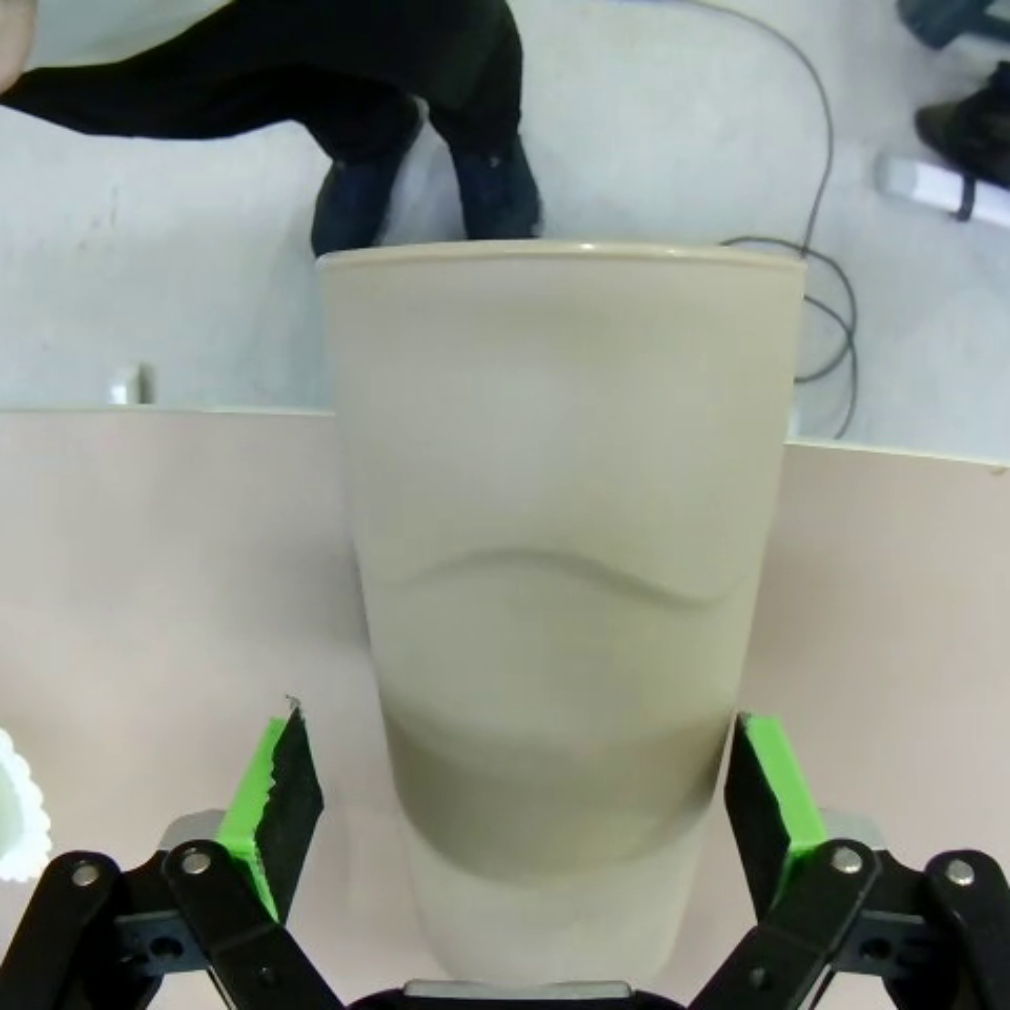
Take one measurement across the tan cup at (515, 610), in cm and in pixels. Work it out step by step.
Actual span ≈ 6.7 cm
Opposite edges: (365, 608), (752, 614)
Span in the image = √((752 - 365)² + (614 - 608)²) = 387 px
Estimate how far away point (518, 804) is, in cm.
12.6
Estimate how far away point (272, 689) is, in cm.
21.1
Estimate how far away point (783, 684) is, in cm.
19.2
